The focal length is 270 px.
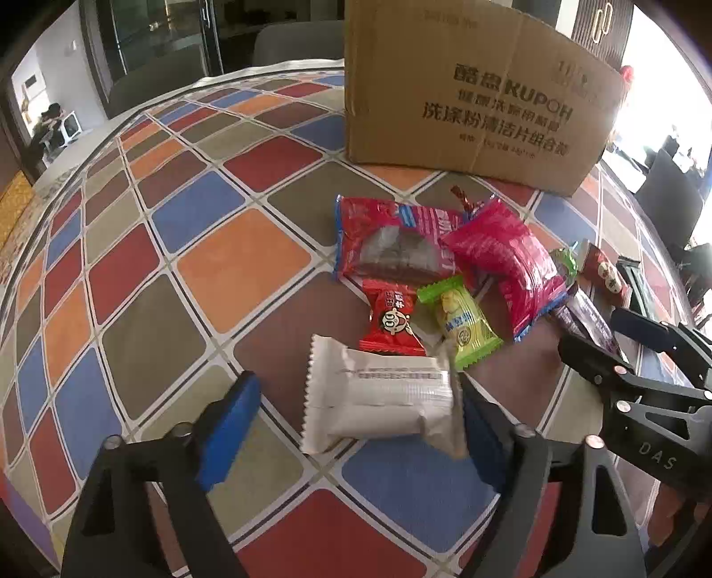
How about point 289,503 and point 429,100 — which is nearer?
point 289,503

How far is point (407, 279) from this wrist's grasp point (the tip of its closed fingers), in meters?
0.055

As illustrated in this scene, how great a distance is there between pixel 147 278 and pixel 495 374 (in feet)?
0.703

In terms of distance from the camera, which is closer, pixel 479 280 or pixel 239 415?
pixel 239 415

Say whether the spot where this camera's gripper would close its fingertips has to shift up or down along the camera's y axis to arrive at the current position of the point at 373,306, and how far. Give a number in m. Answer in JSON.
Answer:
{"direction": "up", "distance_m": 0.033}

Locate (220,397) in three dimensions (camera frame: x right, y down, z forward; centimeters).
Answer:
(-6.2, 4.5, 11.3)

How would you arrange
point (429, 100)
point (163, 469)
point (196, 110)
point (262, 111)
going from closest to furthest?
point (163, 469)
point (429, 100)
point (262, 111)
point (196, 110)

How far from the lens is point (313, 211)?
16.9 centimetres

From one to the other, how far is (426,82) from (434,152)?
0.060m

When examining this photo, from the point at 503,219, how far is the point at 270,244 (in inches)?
5.40

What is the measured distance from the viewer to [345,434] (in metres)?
0.092

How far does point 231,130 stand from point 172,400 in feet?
0.903

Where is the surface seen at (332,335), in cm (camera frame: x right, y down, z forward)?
(-1.0, 1.6, 12.9)

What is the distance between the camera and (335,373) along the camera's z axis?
4.02 inches

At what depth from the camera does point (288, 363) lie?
0.402 ft

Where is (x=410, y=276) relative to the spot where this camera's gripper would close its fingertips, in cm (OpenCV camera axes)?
(3.0, -4.8, 0.8)

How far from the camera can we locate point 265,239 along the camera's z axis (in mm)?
157

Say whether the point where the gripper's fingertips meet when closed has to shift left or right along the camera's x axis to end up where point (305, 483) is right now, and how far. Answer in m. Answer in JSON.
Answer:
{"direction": "left", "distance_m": 0.020}

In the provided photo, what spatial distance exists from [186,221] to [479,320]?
7.86 inches

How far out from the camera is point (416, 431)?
0.090 meters

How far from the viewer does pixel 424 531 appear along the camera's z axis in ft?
0.280

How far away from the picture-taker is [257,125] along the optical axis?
0.239 metres

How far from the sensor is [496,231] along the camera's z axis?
5.05 inches

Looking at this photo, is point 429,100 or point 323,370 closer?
point 323,370

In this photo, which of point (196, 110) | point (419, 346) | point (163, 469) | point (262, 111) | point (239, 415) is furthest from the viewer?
point (196, 110)

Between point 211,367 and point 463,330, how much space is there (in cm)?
12.2

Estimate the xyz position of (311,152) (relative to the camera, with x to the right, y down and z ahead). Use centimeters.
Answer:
(-3.5, -12.7, 20.6)
